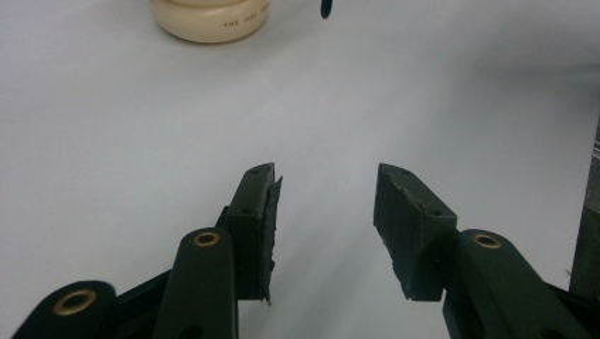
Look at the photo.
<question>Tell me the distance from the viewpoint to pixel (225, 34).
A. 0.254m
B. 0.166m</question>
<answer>A</answer>
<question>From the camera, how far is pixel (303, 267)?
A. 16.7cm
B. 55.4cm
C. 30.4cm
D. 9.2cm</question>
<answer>A</answer>
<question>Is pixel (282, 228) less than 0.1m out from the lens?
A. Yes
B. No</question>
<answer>B</answer>
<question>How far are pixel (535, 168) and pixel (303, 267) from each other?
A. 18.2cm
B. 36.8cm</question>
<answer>A</answer>
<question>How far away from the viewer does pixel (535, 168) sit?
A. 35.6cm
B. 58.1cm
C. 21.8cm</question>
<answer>C</answer>
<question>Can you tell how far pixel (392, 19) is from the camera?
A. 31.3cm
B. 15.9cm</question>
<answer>A</answer>
